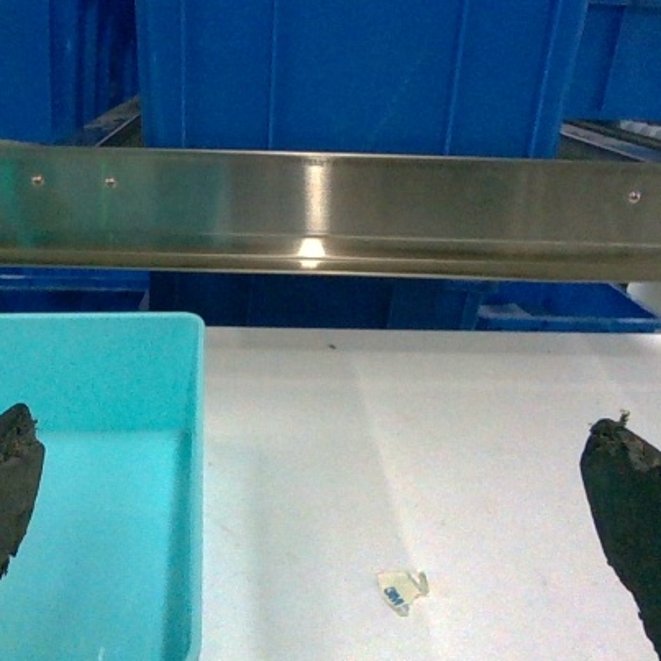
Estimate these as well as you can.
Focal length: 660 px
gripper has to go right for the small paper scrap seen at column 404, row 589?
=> yes
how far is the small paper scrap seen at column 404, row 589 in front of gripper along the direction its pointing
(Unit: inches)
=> 6.3
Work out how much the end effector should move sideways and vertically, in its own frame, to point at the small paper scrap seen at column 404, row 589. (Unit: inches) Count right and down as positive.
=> [2.9, 10.8]
